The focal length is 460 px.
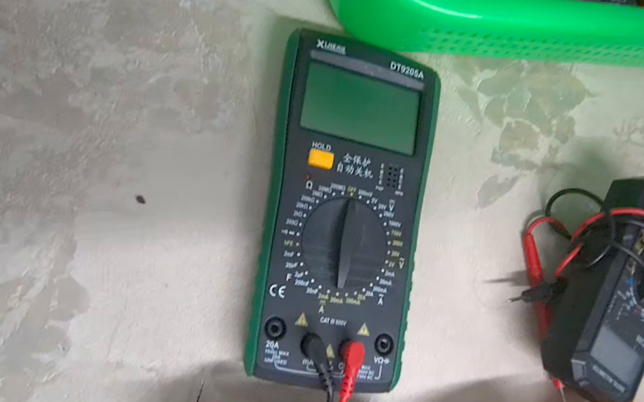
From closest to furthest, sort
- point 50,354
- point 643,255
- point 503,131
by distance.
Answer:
point 50,354, point 643,255, point 503,131

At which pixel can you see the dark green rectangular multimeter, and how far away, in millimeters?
[344,219], 230 millimeters

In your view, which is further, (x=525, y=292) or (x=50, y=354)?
(x=525, y=292)

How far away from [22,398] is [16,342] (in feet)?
0.076

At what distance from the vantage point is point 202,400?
8.80 inches

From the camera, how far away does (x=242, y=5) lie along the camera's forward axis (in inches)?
10.43

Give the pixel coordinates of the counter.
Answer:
(2, 135)

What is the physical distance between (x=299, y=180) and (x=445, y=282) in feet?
0.336

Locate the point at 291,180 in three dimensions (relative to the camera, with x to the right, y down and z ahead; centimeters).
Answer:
(-1.4, -0.8, 23.0)

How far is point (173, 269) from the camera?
0.760 feet

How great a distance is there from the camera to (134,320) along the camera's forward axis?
224mm

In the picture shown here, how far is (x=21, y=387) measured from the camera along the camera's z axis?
210 millimetres

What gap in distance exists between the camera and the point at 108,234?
0.229 m

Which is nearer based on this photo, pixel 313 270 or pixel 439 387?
pixel 313 270

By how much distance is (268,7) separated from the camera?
0.881ft

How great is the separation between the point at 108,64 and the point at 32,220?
7.9 centimetres

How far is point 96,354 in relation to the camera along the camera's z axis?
0.715 feet

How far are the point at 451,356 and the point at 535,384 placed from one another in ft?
0.190

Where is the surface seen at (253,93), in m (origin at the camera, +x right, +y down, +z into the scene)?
(-0.035, -0.052, 0.257)
